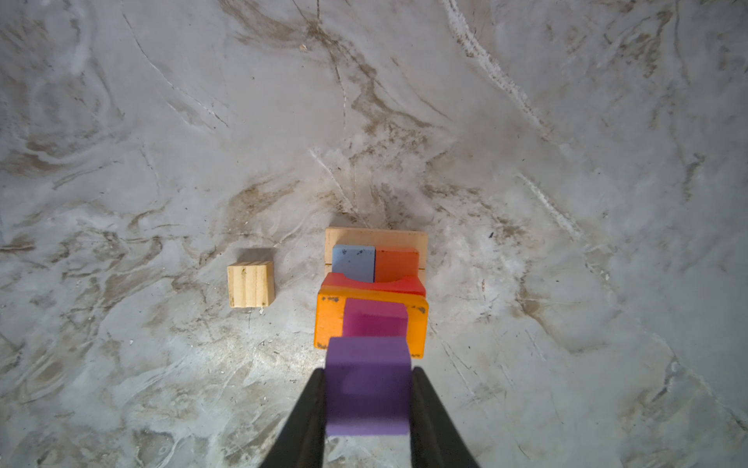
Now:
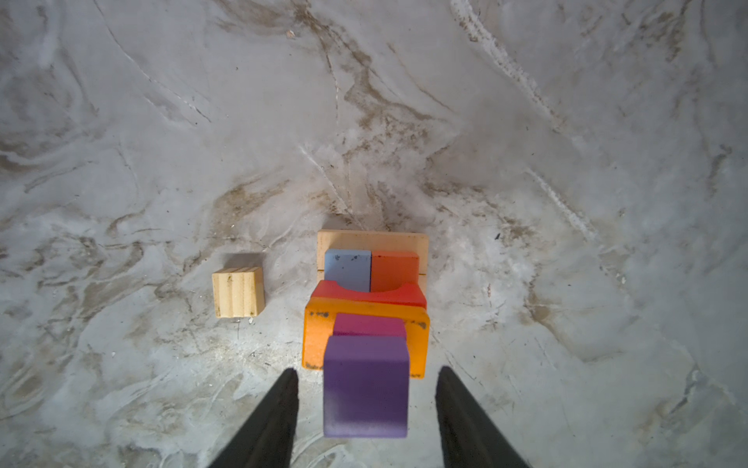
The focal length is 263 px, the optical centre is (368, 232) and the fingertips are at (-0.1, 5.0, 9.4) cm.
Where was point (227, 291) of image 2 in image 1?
[241, 282]
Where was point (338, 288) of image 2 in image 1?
[345, 278]
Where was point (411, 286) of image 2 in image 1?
[412, 278]
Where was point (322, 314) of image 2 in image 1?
[333, 299]
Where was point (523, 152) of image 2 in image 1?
[514, 158]
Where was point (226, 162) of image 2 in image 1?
[241, 163]
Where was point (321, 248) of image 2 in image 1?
[328, 244]
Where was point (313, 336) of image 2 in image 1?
[325, 319]
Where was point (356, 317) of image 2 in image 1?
[363, 302]
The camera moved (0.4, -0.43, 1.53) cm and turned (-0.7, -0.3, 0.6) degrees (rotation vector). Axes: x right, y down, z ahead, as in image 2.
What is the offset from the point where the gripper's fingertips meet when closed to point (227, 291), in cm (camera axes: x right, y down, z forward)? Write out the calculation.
In image 1: (241, 282)
Lens distortion: small
Corrected for the turn = (241, 282) rotated by (0.7, 0.3, -0.6) degrees = (243, 280)
Parallax in x = 243 − 227 = 16 px
Pixels from centre = 243 − 368 = -125 px
Depth = (focal length × move right − pixels from centre × move ahead) ÷ parallax = (263 × 0.4 − (-125) × 1.53) ÷ 16 = (105.2 − (-191.25)) ÷ 16 = 296.45 ÷ 16 = 18.5 cm
Right of the camera ≈ -9.9 cm
Down from the camera ≈ 3.9 cm
From the fingertips = (right, down, depth) − fingertips = (-9.9, 3.9, 18.5) − (-0.1, 5.0, 9.4) = (-9.8, -1.1, 9.1) cm
Would closing now pinch that exact spot? no
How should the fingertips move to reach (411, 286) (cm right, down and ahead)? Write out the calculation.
In image 1: (412, 278)
Lens distortion: small
Corrected for the turn = (412, 278) rotated by (0.7, 0.3, -0.6) degrees = (414, 274)
Parallax in y = 274 − 286 = -12 px
Pixels from centre = 274 − 232 = 42 px
Depth = (focal length × move down − pixels from centre × move ahead) ÷ parallax = (263 × (-0.43) − 42 × 1.53) ÷ (-12) = (-113.09 − 64.26) ÷ (-12) = -177.35 ÷ (-12) = 14.8 cm
Right of the camera ≈ 2.5 cm
Down from the camera ≈ 2.9 cm
From the fingertips = (right, down, depth) − fingertips = (2.5, 2.9, 14.8) − (-0.1, 5.0, 9.4) = (2.6, -2.1, 5.4) cm
Would closing now pinch that exact spot? no
